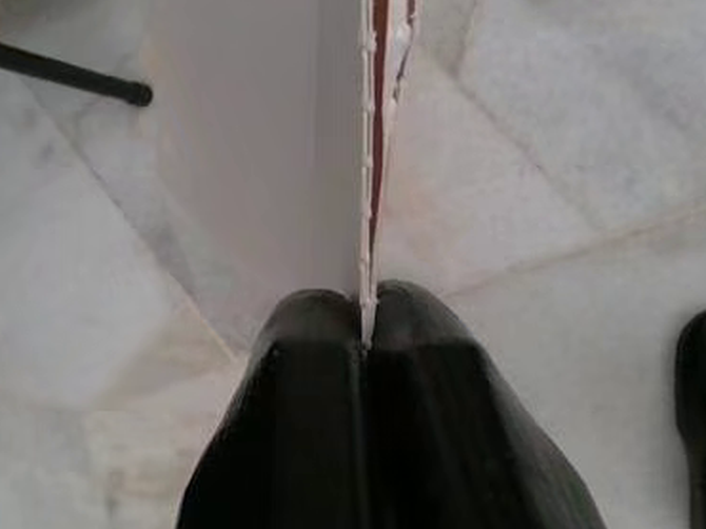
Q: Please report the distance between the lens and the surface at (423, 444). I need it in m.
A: 0.066
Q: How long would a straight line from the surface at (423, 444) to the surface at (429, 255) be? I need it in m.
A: 0.620
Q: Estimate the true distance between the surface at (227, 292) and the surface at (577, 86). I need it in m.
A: 0.363
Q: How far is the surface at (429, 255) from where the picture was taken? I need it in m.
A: 0.682
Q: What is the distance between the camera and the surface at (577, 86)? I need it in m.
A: 0.671
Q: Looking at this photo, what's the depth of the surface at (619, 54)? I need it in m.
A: 0.667
